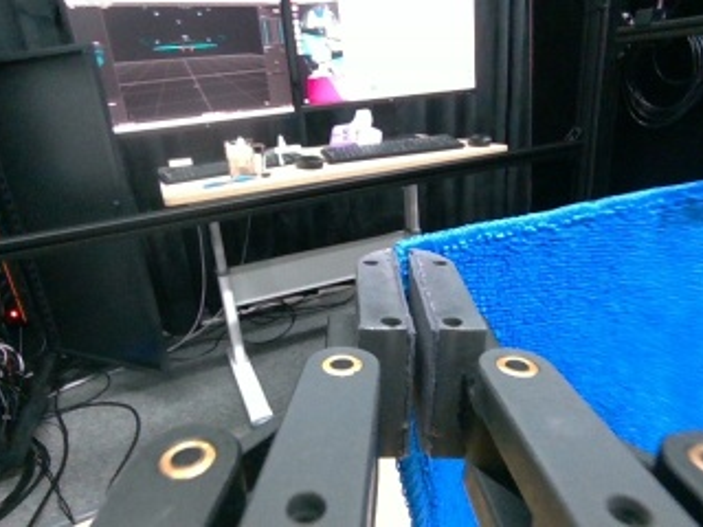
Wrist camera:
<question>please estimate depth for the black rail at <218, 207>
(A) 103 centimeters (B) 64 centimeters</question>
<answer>A</answer>
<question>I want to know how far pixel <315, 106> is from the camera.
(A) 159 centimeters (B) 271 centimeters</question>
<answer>A</answer>
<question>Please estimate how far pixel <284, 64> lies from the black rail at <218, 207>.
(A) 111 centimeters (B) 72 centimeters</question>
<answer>B</answer>
